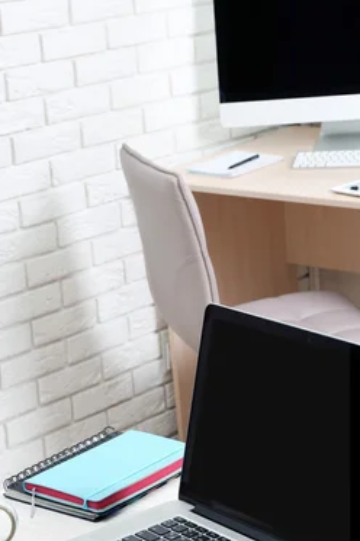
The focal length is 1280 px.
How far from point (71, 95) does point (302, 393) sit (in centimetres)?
173

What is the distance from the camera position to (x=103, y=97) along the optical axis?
3.09 m

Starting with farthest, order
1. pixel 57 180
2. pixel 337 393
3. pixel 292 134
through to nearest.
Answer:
pixel 292 134 → pixel 57 180 → pixel 337 393

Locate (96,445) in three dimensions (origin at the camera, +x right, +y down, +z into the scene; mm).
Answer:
(-115, 242, 1758)

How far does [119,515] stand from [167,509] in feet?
0.22

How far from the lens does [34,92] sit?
2923 millimetres

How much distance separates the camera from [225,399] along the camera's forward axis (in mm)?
1502

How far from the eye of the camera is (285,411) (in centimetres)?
143

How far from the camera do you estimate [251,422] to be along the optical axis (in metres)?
1.46

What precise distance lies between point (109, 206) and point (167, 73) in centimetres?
38

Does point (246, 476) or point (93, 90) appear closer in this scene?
point (246, 476)

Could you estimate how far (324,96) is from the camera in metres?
3.21

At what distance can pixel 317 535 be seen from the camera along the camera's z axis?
137 cm

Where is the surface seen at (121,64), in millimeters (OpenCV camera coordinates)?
(-143, -502, 3123)

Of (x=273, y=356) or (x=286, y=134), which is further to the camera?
(x=286, y=134)

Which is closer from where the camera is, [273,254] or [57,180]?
[57,180]

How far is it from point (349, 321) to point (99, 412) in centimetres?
69

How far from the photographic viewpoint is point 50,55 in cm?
294

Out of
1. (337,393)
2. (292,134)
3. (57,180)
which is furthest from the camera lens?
(292,134)

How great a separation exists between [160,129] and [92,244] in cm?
36

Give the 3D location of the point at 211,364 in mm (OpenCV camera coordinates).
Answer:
(37, 113, 1526)

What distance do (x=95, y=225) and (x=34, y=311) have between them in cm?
27

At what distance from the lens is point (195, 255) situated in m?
2.73
